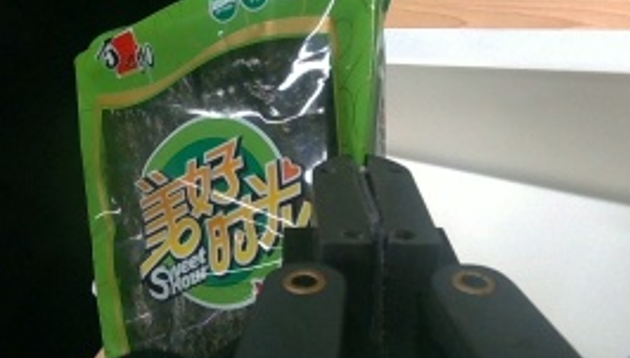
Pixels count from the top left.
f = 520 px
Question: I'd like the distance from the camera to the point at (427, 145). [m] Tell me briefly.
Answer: The camera is separated from the point at (427, 145) by 0.317m.

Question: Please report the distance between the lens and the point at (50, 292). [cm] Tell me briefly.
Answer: The point at (50, 292) is at a depth of 106.9cm.

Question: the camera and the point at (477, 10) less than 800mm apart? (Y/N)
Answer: Y.

